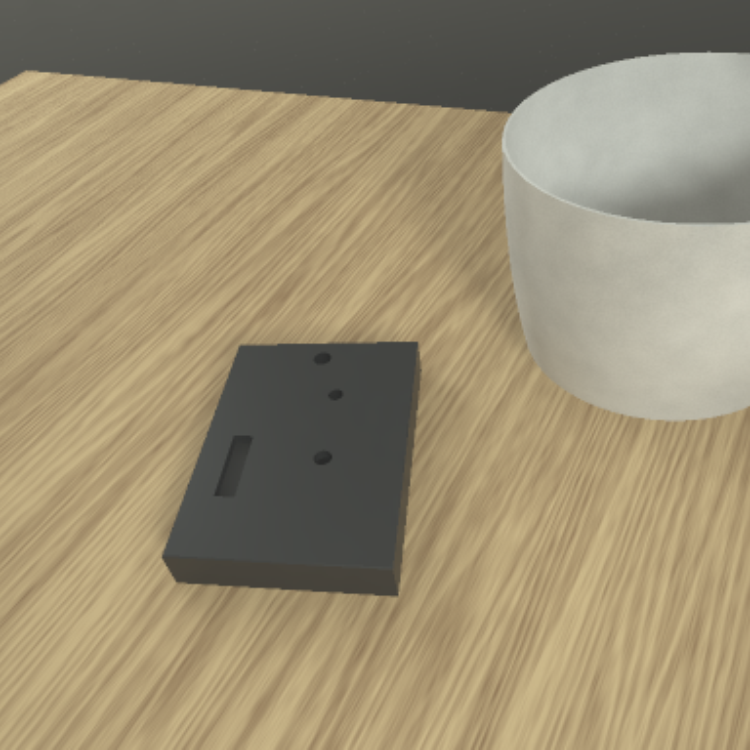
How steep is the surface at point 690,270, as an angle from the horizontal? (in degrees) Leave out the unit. 88
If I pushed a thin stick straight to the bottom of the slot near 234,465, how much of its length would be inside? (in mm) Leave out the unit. 4
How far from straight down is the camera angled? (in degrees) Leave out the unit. 47
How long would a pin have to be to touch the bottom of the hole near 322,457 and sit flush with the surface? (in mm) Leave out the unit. 4
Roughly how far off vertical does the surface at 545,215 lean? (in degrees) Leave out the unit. 1
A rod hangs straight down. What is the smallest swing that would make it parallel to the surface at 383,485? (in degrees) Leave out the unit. 90
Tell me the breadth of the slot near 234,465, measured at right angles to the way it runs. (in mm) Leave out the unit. 8
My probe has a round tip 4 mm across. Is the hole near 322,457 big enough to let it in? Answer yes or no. Yes.
